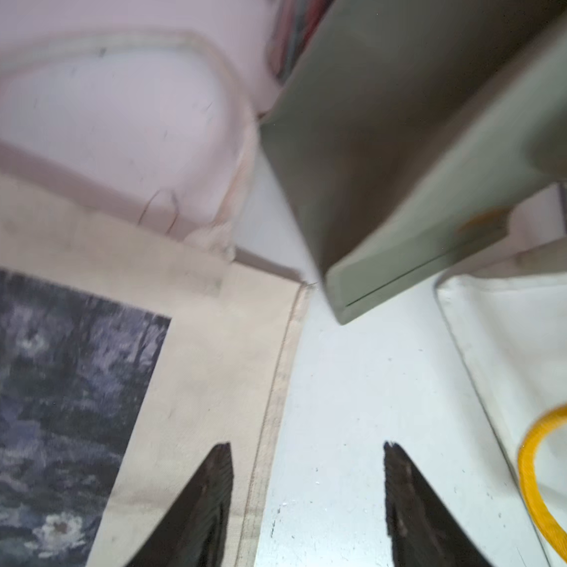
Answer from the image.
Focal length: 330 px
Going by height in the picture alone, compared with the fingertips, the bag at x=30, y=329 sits higher.
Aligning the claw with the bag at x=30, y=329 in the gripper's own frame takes 17 centimetres to the left and 3 centimetres down.
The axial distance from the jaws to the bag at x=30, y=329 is 11 centimetres.
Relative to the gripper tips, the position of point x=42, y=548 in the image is lower.
